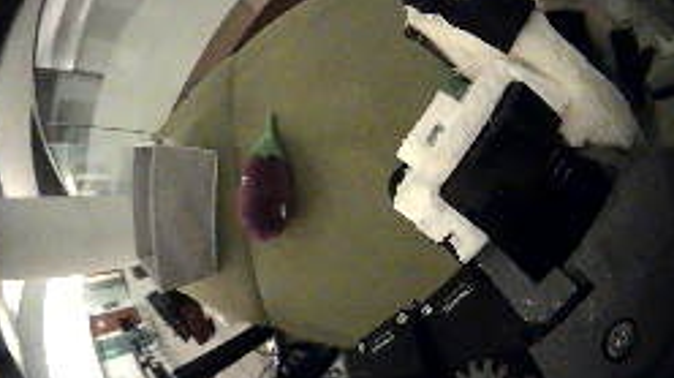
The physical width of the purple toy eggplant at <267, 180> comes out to 0.07 meters.
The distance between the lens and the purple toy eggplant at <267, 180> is 0.28 meters.
